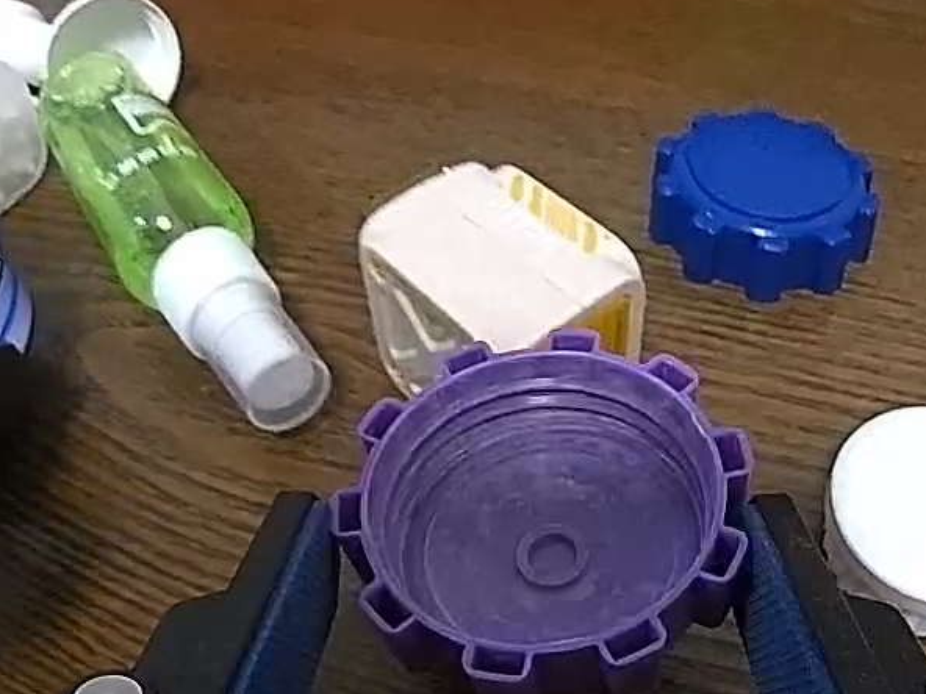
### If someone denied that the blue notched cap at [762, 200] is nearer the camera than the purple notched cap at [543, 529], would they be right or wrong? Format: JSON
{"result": "right"}

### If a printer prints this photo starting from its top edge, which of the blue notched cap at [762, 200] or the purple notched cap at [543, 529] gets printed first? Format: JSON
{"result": "the blue notched cap"}

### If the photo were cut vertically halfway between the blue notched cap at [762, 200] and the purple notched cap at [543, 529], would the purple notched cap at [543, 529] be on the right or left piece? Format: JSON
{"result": "left"}

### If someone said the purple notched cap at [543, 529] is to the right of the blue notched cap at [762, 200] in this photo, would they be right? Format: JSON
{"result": "no"}

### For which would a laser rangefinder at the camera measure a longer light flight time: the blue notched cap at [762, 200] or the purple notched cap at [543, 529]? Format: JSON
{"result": "the blue notched cap"}

